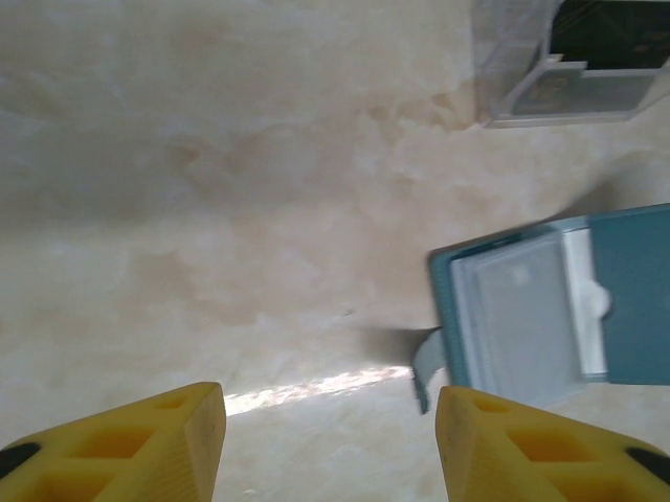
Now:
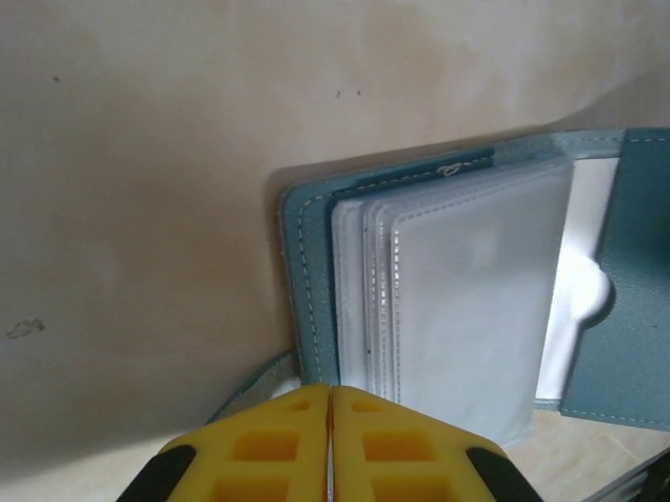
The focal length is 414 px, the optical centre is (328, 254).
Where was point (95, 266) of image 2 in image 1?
[367, 289]
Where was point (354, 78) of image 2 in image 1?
[451, 214]
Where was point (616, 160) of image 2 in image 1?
[588, 230]
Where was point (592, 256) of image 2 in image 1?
[592, 279]
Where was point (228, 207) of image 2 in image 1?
[410, 266]
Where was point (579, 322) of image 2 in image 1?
[599, 318]
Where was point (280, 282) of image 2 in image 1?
[430, 296]
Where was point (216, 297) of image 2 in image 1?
[406, 302]
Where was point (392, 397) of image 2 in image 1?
[489, 352]
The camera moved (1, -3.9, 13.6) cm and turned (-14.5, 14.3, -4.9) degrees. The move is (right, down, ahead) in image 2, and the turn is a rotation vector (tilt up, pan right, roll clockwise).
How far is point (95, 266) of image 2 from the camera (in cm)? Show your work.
In image 1: (367, 289)
Lens distortion: small
Without the rotation = (367, 289) rotated by (14.5, -14.3, 4.9) degrees = (264, 182)
Disparity in x = 264 - 95 = 169 px
Pixels from centre = 264 - 328 = -64 px
Depth = (focal length · move right - pixels from centre · move ahead) / disparity = (414 · 1 - (-64) · 13.6) / 169 = (414 - (-870.4)) / 169 = 1284.4 / 169 = 7.6 cm
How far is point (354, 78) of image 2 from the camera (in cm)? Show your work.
In image 1: (451, 214)
Lens distortion: small
Without the rotation = (451, 214) rotated by (14.5, -14.3, 4.9) degrees = (355, 114)
Disparity in y = 114 - 78 = 36 px
Pixels from centre = 114 - 254 = -140 px
Depth = (focal length · move down - pixels from centre · move ahead) / disparity = (414 · (-3.9) - (-140) · 13.6) / 36 = (-1614.6 - (-1904)) / 36 = 289.4 / 36 = 8.0 cm
